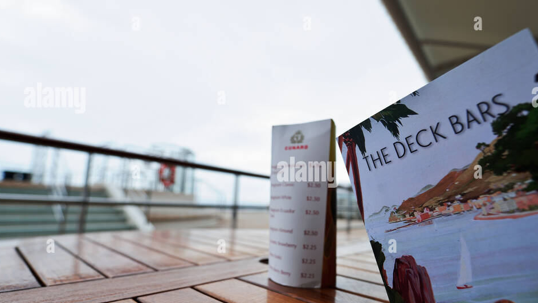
The range from the camera to the railing post at (85, 194) is two hundred seventy-four centimetres.
From the railing post at (85, 194) to the spot at pixel (514, 108) it is three hundred seven centimetres.
The spot at pixel (428, 197) and the spot at pixel (514, 108) differ in depth, and the closer of them is the spot at pixel (514, 108).
